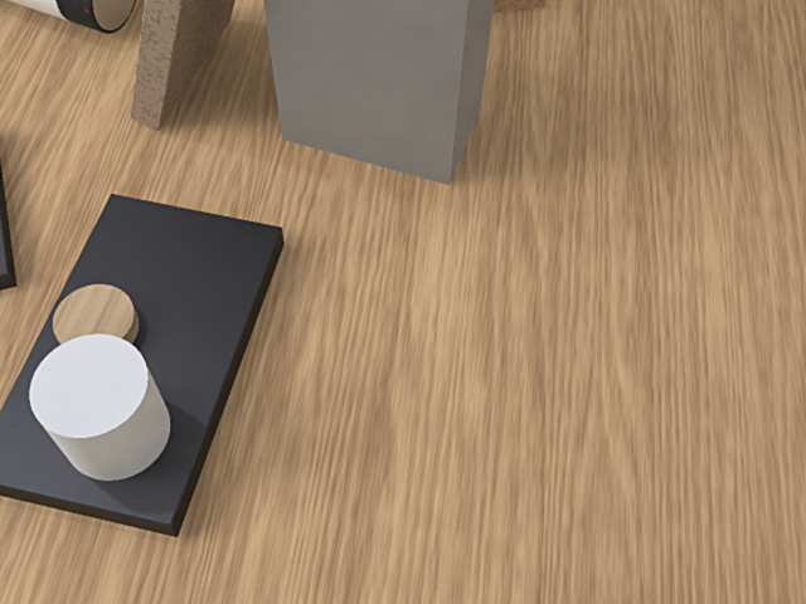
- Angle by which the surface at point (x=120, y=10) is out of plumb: 0 deg
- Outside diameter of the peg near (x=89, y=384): 3.3 cm
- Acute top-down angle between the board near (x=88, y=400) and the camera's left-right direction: 77 deg
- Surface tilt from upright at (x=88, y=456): 0 deg
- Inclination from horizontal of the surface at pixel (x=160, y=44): 90 deg
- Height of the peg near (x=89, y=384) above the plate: 3.2 cm
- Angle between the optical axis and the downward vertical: 32 deg
